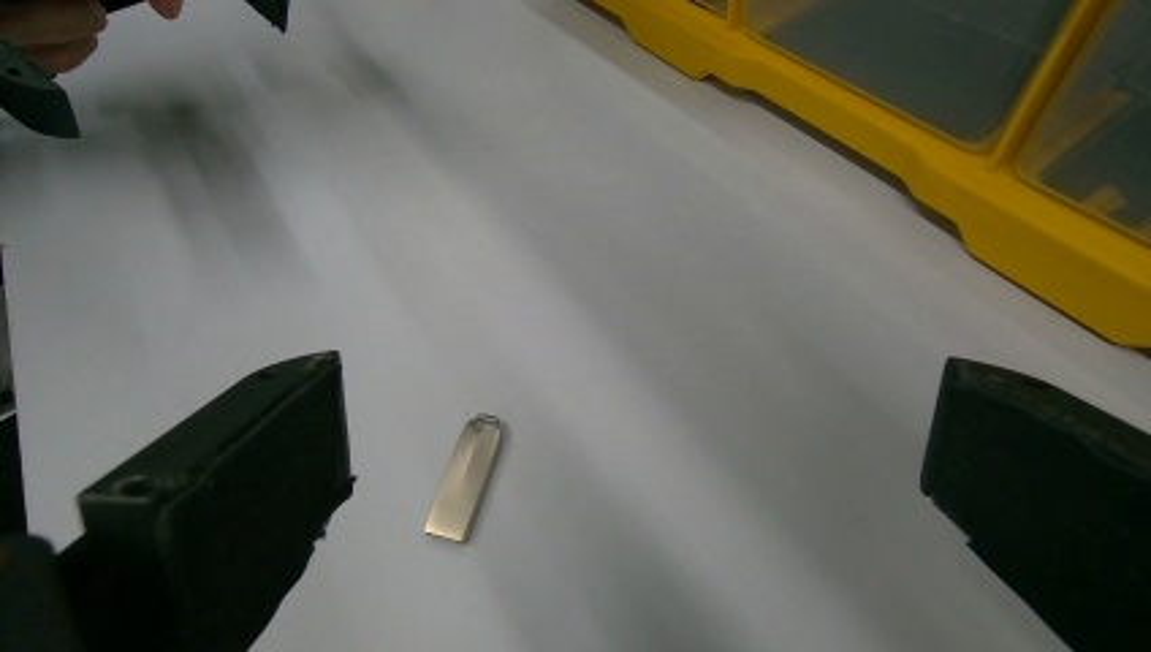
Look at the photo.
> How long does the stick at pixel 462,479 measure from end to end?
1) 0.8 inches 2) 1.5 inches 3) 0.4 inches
2
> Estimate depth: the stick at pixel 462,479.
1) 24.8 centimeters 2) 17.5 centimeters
2
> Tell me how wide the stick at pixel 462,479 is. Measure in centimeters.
1.3 centimeters
